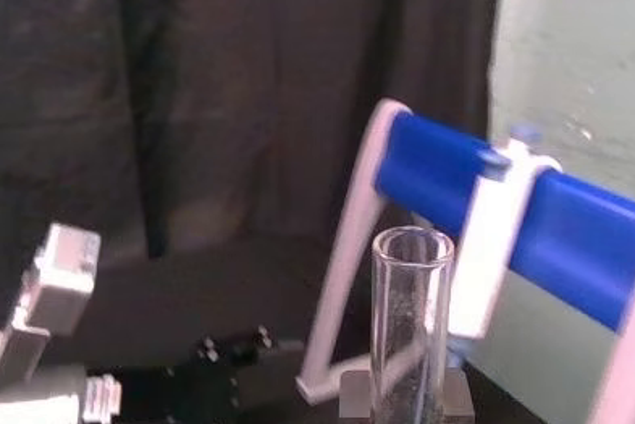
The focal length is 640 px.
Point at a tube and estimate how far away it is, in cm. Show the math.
Location: (412, 330)
Edge pixels: (370, 374), (441, 376)
Size in the image = √((441 - 370)² + (376 - 374)²) = 71 px
True size ≈ 1.5 cm
Distance = focal length · true size / size in the image = 640 · 1.5 / 71 = 13.5 cm
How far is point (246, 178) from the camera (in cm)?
87.3
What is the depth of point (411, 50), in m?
0.86
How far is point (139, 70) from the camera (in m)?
0.75
